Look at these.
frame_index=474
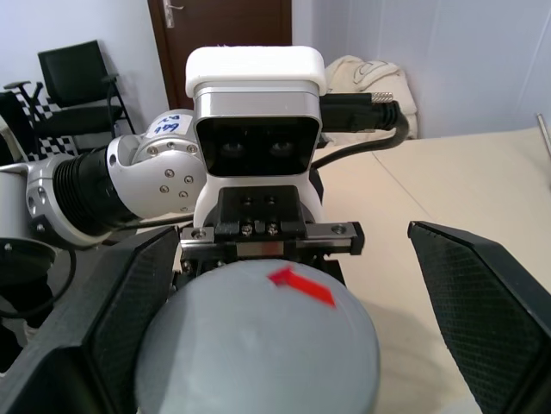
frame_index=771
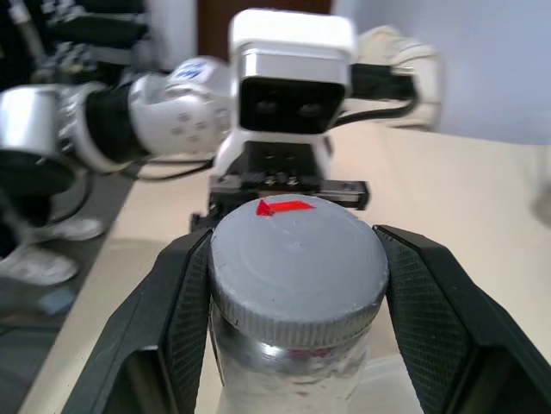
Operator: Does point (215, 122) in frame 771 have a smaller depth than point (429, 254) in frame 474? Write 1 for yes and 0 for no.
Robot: 0
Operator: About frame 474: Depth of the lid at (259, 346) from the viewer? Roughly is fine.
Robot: 0.07 m
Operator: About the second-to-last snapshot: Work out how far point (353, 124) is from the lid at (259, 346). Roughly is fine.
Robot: 0.11 m
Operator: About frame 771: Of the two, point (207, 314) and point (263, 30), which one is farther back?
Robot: point (263, 30)
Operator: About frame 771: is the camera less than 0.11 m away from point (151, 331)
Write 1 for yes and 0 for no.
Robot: 1
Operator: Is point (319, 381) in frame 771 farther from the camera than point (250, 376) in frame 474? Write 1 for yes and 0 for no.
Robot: 1
